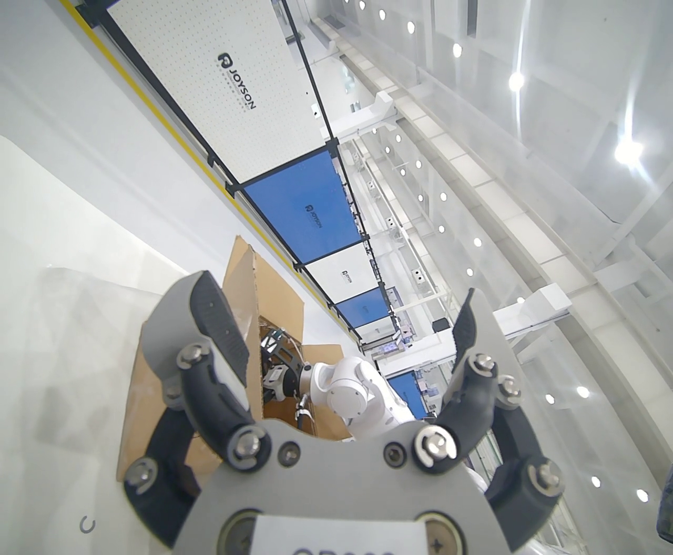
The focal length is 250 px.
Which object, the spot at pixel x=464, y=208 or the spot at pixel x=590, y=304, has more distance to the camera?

the spot at pixel x=464, y=208

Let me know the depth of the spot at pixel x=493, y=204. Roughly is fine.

5.9 meters

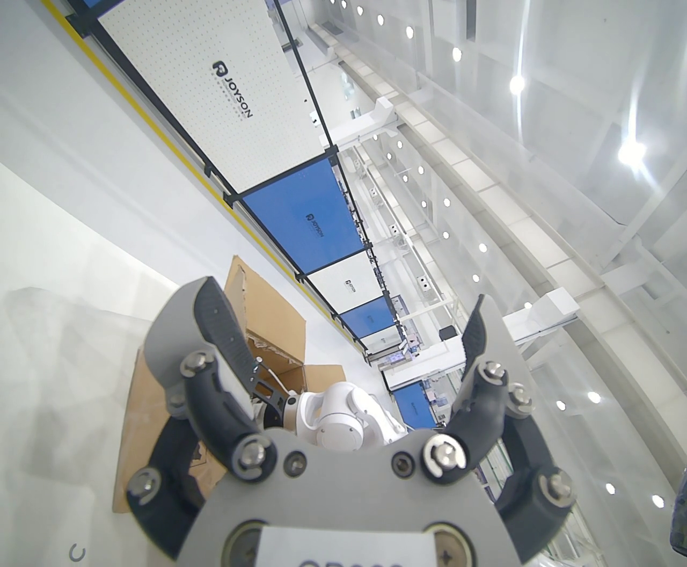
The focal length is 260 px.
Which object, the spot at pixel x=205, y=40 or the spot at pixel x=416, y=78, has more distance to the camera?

the spot at pixel x=416, y=78

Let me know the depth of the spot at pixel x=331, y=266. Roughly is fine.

3.8 meters

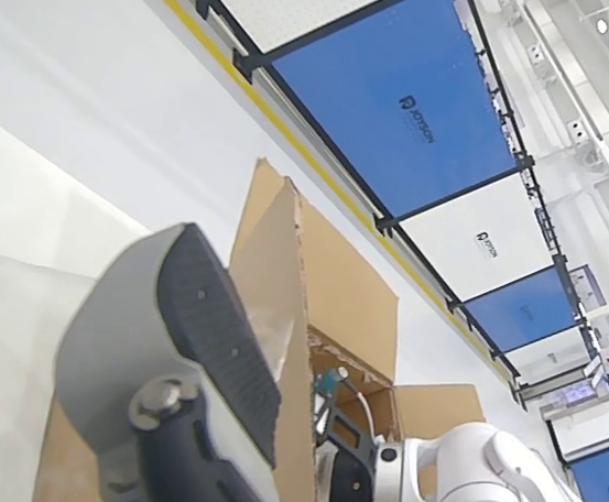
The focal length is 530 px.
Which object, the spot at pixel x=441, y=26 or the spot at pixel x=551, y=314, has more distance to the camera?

the spot at pixel x=551, y=314

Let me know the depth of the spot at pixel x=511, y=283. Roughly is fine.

4.5 meters

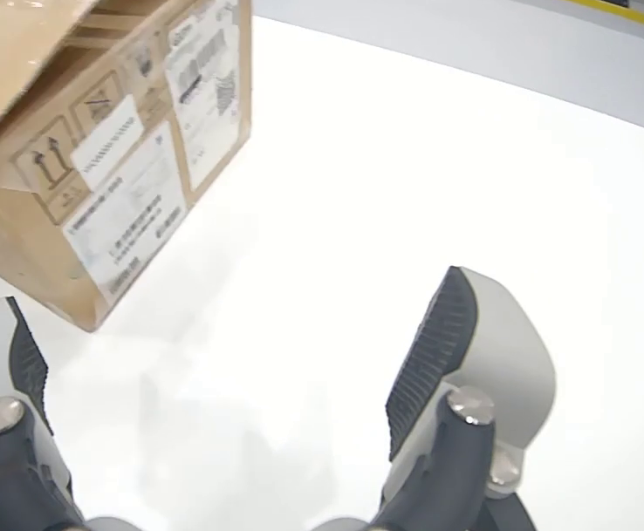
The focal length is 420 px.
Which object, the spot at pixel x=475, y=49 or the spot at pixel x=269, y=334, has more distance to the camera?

the spot at pixel x=475, y=49

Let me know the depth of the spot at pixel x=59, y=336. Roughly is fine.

0.3 meters

